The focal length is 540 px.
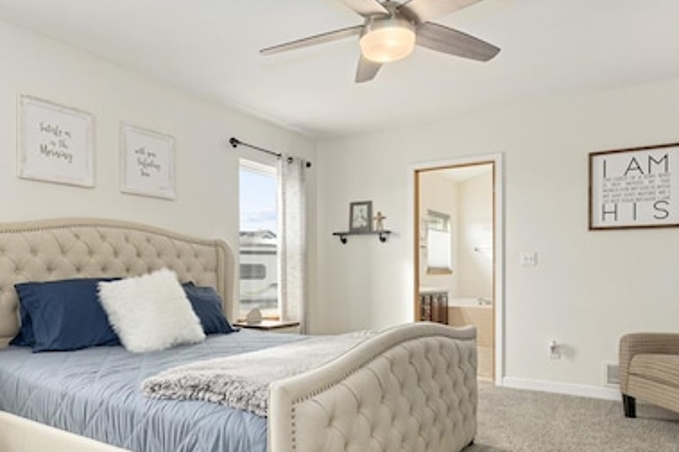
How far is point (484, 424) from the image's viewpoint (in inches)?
138

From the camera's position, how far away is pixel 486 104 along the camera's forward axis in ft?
15.7

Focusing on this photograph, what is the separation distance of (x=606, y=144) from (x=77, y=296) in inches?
157

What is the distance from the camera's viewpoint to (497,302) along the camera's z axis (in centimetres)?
482

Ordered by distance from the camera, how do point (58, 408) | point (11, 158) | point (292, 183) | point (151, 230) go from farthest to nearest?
point (292, 183), point (151, 230), point (11, 158), point (58, 408)

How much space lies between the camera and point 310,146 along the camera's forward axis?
576 centimetres

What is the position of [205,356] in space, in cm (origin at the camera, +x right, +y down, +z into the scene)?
(-67, 65, 260)

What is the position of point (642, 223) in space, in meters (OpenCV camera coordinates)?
(2.25, 0.00, 4.33)

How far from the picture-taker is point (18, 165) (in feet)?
9.79

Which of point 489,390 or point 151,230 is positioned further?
point 489,390

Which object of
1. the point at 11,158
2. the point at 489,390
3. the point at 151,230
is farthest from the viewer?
the point at 489,390

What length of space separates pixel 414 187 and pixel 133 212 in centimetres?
270

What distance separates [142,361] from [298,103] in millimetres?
2801

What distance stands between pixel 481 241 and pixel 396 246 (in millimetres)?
2810

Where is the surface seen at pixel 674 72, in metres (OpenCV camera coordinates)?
(2.33, -1.05, 4.16)

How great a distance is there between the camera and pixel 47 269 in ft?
9.81

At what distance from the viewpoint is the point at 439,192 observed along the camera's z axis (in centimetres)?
747

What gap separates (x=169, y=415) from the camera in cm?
177

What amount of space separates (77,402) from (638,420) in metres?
3.47

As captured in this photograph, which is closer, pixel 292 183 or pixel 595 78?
pixel 595 78

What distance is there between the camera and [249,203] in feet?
16.3

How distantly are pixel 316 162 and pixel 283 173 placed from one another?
674mm

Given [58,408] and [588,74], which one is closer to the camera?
[58,408]
